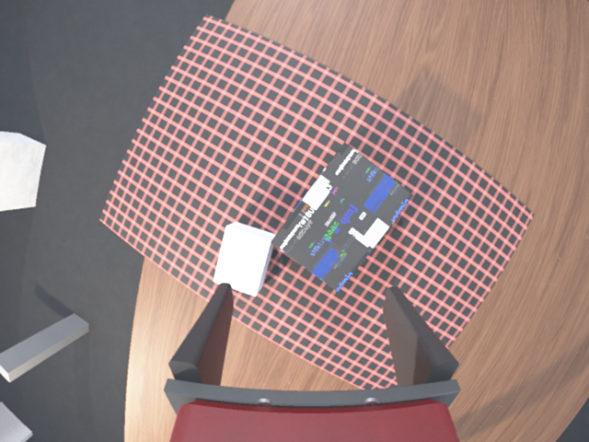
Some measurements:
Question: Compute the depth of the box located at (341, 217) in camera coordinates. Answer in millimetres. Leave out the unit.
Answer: 243

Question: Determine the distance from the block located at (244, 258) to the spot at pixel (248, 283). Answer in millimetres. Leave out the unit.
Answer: 25

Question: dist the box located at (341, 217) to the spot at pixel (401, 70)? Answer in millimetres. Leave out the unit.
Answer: 169

